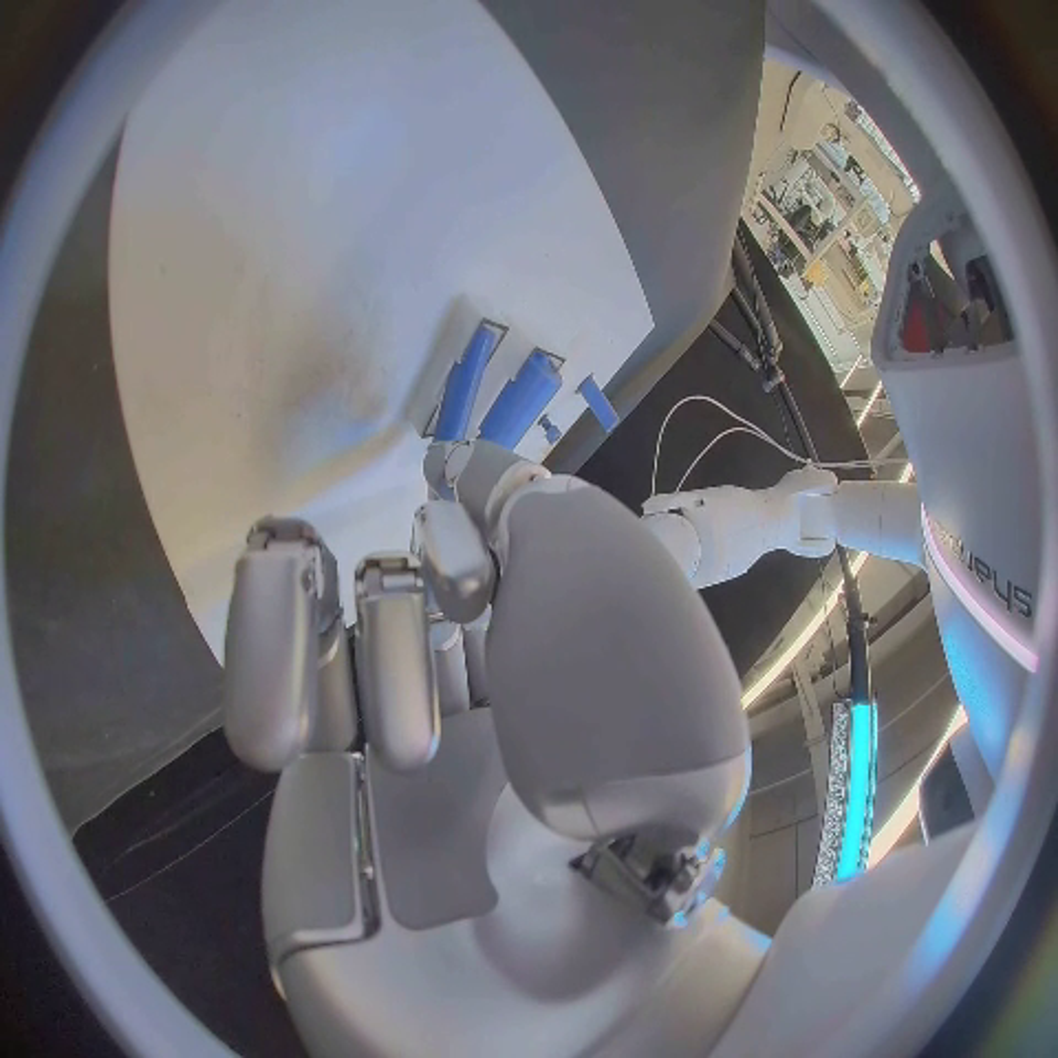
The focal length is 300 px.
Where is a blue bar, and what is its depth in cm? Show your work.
Location: (538, 380)
Opposite edges: (503, 388), (539, 414)
Span in the image = √((539 - 503)² + (414 - 388)²) = 44 px
Actual span ≈ 2.2 cm
Distance from the camera = focal length · actual span / span in the image = 300 · 2.2 / 44 = 15.0 cm
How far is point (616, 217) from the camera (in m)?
0.118
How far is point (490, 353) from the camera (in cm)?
12.2
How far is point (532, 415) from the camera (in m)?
0.155
